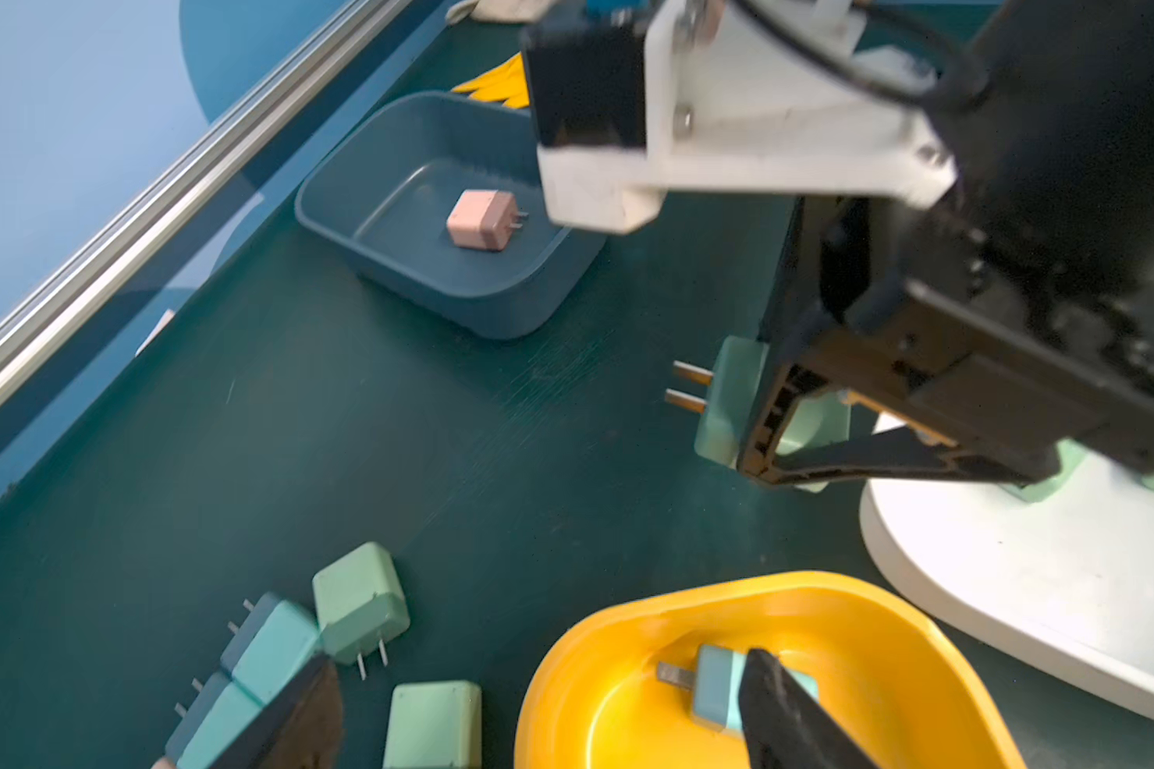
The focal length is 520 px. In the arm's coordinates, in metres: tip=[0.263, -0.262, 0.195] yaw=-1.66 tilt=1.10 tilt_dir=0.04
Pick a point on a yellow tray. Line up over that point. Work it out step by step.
Yellow tray: at (607, 730)
Going straight down, the gripper lands at: (633, 709)
Error right in the picture ≈ -0.012 m
Error up in the picture ≈ -0.008 m
Picture right, in the arm's axes = (cos(yaw), sin(yaw)) = (cos(-1.66), sin(-1.66)) = (-0.089, -0.996)
Picture up, in the arm's axes = (-sin(yaw), cos(yaw)) = (0.996, -0.089)
Move = error right * picture right + error up * picture up = -0.012 * (-0.089, -0.996) + (-0.008) * (0.996, -0.089) = (-0.007, 0.013) m
Target = tip + move = (0.263, -0.262) + (-0.007, 0.013) = (0.256, -0.249) m
Distance to move = sqrt((-0.007)^2 + 0.013^2) = 0.015 m
Lined up already (within 0.02 m)? 0.015 < 0.02, so yes
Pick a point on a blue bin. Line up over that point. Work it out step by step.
Blue bin: at (441, 145)
Going straight down, the gripper lands at: (633, 709)
Error right in the picture ≈ -0.128 m
Error up in the picture ≈ 0.402 m
Picture right, in the arm's axes = (cos(yaw), sin(yaw)) = (cos(-1.66), sin(-1.66)) = (-0.089, -0.996)
Picture up, in the arm's axes = (-sin(yaw), cos(yaw)) = (0.996, -0.089)
Move = error right * picture right + error up * picture up = -0.128 * (-0.089, -0.996) + 0.402 * (0.996, -0.089) = (0.412, 0.092) m
Target = tip + move = (0.263, -0.262) + (0.412, 0.092) = (0.675, -0.170) m
Distance to move = sqrt(0.412^2 + 0.092^2) = 0.422 m
Lined up already (within 0.02 m)? 0.422 >= 0.02, so no
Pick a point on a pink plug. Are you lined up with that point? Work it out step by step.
Pink plug: at (482, 220)
Going straight down, the gripper lands at: (633, 709)
Error right in the picture ≈ -0.079 m
Error up in the picture ≈ 0.287 m
Picture right, in the arm's axes = (cos(yaw), sin(yaw)) = (cos(-1.66), sin(-1.66)) = (-0.089, -0.996)
Picture up, in the arm's axes = (-sin(yaw), cos(yaw)) = (0.996, -0.089)
Move = error right * picture right + error up * picture up = -0.079 * (-0.089, -0.996) + 0.287 * (0.996, -0.089) = (0.293, 0.053) m
Target = tip + move = (0.263, -0.262) + (0.293, 0.053) = (0.556, -0.209) m
Distance to move = sqrt(0.293^2 + 0.053^2) = 0.298 m
Lined up (within 0.02 m)? 0.298 >= 0.02, so no
